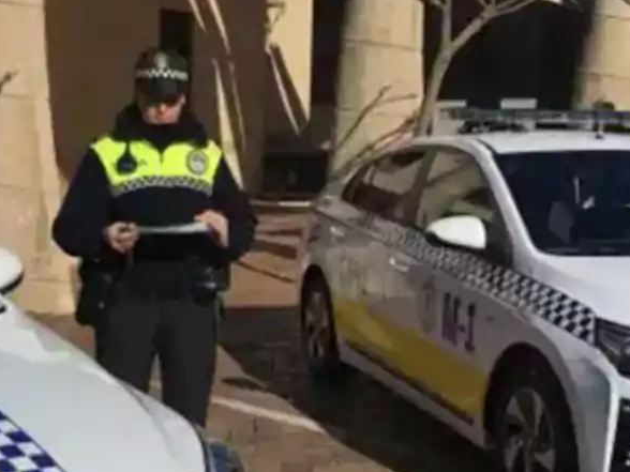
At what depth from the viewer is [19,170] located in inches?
395

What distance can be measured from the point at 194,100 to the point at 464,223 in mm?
13198

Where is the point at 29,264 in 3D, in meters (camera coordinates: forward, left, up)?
(10.03, 1.88, -0.19)

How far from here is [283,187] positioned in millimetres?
21540

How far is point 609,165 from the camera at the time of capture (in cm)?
643

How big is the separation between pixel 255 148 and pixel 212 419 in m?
12.8

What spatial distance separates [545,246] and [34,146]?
202 inches

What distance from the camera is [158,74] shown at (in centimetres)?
497

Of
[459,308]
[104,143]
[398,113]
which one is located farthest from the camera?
[398,113]

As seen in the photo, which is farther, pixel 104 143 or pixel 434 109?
pixel 434 109

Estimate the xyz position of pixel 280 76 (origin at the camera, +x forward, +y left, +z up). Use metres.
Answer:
(21.95, 0.50, 2.30)

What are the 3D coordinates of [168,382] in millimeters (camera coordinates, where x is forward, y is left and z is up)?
(5338, 516, -519)

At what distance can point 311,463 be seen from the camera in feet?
21.4

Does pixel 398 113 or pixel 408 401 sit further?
pixel 398 113

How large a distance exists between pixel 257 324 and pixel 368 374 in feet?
9.37

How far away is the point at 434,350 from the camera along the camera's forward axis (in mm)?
6402

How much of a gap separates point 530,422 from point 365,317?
6.05 feet

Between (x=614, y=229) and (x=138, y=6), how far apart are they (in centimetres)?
1292

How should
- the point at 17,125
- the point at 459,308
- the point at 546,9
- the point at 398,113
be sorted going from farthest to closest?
the point at 546,9 > the point at 398,113 > the point at 17,125 > the point at 459,308

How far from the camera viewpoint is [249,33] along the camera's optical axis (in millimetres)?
19991

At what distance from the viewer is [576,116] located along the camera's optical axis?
778 centimetres

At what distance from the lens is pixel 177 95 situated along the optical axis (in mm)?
5040

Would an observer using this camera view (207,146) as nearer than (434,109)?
Yes
